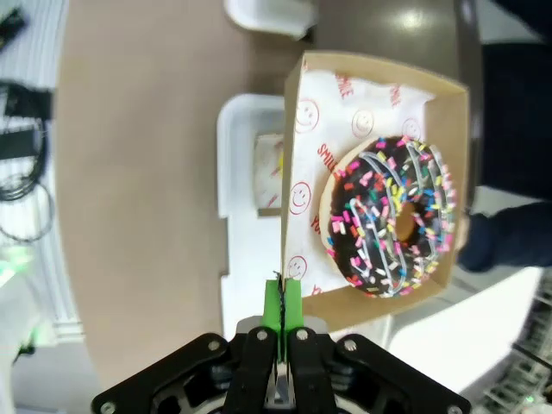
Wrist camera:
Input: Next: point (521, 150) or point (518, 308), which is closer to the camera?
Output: point (521, 150)
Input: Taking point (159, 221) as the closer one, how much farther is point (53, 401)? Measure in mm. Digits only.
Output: 809
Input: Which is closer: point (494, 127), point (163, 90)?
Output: point (163, 90)
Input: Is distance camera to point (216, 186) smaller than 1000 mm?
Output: Yes
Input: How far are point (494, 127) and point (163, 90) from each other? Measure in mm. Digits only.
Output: 640
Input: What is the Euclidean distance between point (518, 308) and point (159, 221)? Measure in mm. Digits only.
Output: 1631
